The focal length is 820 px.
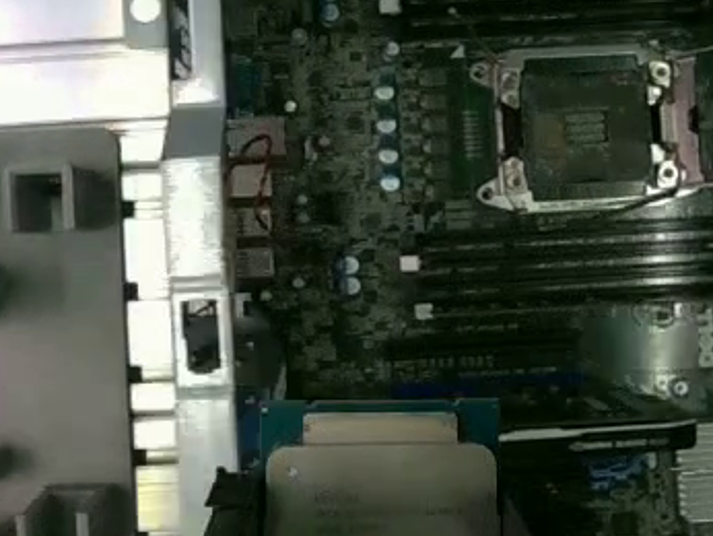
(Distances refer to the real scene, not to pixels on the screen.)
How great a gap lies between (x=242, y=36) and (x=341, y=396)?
0.171 meters

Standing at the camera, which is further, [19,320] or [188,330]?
[19,320]

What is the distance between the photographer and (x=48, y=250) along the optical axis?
0.385m

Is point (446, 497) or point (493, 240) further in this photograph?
point (493, 240)

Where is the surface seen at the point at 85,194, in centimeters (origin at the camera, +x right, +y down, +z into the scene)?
(-12.3, -3.3, 36.6)

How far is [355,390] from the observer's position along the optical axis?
37.9cm

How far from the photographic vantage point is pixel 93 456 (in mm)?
391

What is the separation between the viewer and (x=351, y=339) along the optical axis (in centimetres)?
37.9

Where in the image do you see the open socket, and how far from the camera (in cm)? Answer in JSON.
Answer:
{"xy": [578, 124], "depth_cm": 37.4}

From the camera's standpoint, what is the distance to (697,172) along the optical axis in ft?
1.210

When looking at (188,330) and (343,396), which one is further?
(343,396)

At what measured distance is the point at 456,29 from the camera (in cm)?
37.1

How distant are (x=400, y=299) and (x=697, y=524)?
0.560 ft

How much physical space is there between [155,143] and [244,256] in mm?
80

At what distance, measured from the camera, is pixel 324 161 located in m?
0.374

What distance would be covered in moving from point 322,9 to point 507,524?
276 millimetres

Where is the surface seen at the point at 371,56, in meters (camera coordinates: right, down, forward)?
(0.007, -0.098, 0.372)

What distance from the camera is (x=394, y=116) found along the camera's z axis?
0.372 metres
